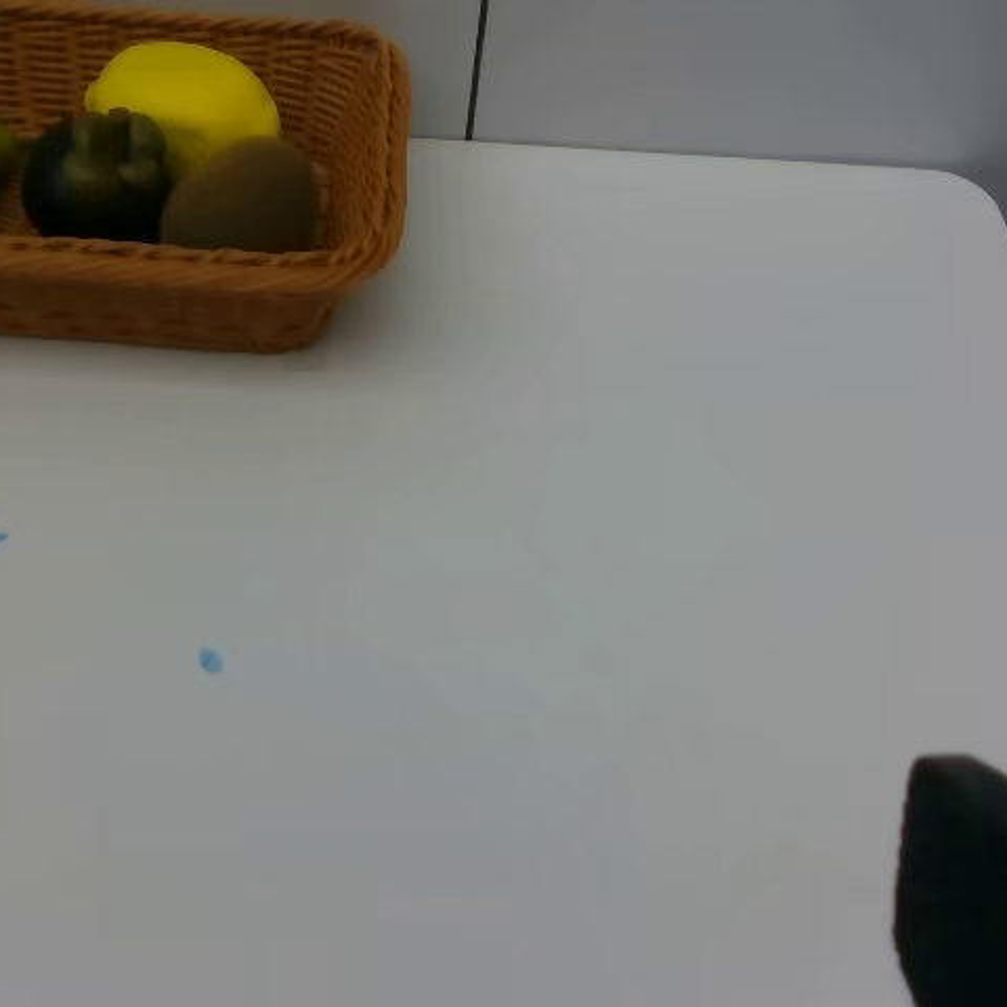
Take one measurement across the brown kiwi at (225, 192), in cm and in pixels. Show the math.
Physical size ≈ 6.8 cm
Endpoints: (174, 190), (319, 198)
Apparent size = √((319 - 174)² + (198 - 190)²) = 145 px
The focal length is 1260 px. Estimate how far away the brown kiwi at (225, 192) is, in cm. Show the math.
Distance = focal length · physical size / apparent size = 1260 · 6.8 / 145 = 59.1 cm
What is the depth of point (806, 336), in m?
0.62
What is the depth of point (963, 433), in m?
0.58
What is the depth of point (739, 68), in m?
0.68
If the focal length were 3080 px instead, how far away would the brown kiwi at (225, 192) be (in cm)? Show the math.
Distance = focal length · physical size / apparent size = 3080 · 6.8 / 145 = 144.4 cm
